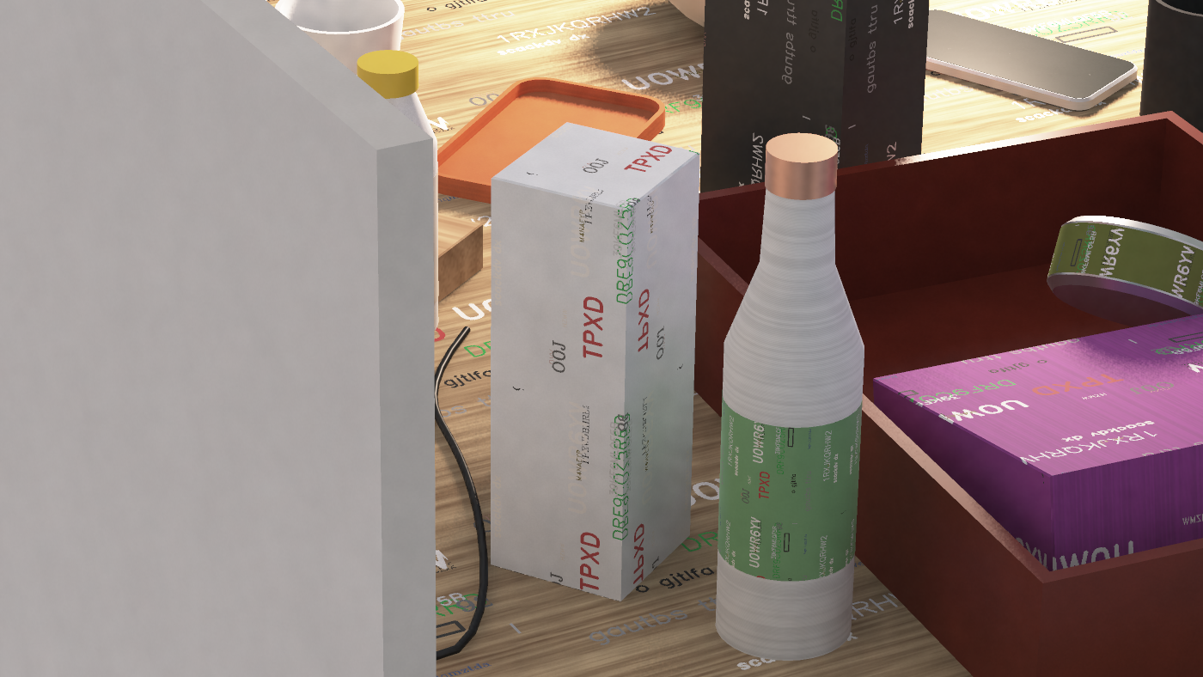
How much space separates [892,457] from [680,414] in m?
0.10

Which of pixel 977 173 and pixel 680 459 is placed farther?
pixel 977 173

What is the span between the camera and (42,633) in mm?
1722

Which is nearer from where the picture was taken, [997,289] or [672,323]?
[672,323]

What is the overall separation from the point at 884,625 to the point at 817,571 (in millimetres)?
61

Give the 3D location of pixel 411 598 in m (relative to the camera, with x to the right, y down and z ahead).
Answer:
(-0.064, 0.088, 1.377)

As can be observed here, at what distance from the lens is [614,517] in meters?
1.79

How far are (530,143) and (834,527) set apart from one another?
0.55 m

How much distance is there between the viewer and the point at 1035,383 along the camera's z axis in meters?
1.84

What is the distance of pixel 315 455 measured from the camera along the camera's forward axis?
1.40 metres

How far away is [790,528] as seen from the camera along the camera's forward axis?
68.44 inches

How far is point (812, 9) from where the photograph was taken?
206.7 cm

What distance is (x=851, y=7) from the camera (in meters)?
2.05

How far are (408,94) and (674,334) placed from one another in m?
0.26

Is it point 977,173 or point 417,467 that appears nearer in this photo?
point 417,467

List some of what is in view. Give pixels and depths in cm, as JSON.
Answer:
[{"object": "box", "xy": [592, 357], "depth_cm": 176.3}, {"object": "can", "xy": [1127, 271], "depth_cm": 191.7}]

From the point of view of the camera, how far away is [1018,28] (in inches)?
94.77

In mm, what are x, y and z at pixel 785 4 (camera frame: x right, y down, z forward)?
(94, -171, 2080)
